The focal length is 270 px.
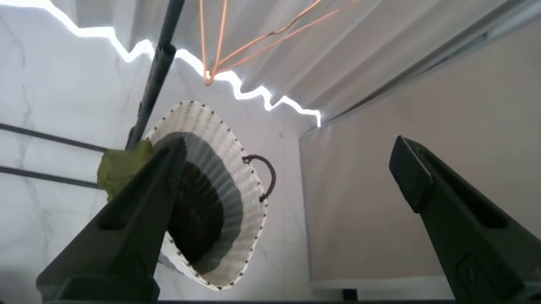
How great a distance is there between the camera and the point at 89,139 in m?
1.035

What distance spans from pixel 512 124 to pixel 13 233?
5.259ft

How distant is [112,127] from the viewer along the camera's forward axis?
109.5cm

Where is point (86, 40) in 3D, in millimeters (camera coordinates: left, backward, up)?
(785, -1159, 480)

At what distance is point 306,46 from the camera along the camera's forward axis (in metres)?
1.236

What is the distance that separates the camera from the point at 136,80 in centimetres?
121.8

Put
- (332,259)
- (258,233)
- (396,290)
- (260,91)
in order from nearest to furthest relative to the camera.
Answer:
(258,233)
(396,290)
(332,259)
(260,91)

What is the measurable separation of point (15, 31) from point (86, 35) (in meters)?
0.231

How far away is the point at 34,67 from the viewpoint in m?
1.021

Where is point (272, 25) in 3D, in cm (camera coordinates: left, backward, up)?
(-1.6, -116.5, 54.3)

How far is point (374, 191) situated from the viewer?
3.852 ft

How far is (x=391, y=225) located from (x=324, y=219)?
0.341 m

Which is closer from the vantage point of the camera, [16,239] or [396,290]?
[16,239]

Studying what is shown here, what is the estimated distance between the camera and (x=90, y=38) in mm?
1170

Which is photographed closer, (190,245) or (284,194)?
(190,245)

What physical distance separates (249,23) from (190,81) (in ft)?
1.384

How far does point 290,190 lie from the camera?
144.9 centimetres

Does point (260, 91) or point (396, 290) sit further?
point (260, 91)

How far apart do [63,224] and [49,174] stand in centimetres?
18.2

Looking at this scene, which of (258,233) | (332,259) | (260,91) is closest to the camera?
(258,233)

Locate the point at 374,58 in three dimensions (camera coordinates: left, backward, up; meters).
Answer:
(-0.506, -1.296, 0.447)

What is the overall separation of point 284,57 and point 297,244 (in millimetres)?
915

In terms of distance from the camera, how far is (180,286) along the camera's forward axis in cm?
103.2
